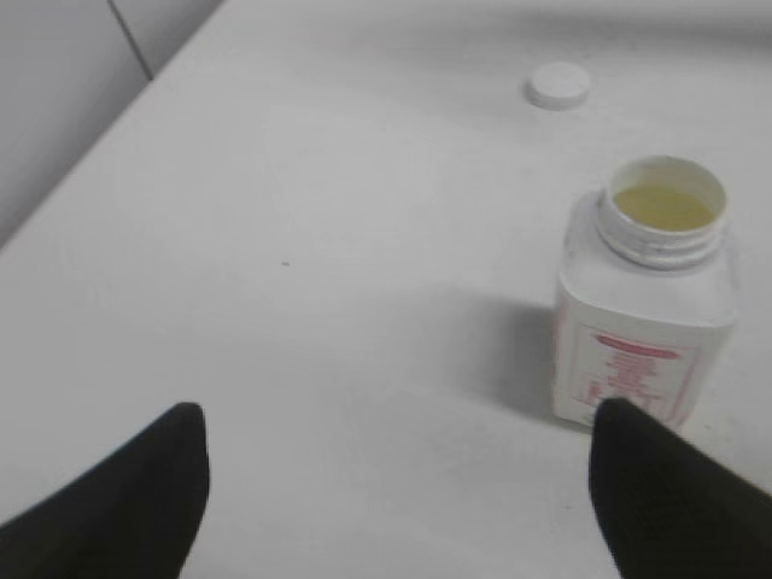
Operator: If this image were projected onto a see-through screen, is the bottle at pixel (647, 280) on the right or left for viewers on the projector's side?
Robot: right
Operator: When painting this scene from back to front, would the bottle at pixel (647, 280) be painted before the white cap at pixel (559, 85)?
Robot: no
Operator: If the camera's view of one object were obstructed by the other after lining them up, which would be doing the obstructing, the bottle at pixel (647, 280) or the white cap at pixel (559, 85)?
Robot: the bottle
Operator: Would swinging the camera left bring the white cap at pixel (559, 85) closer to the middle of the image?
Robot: no
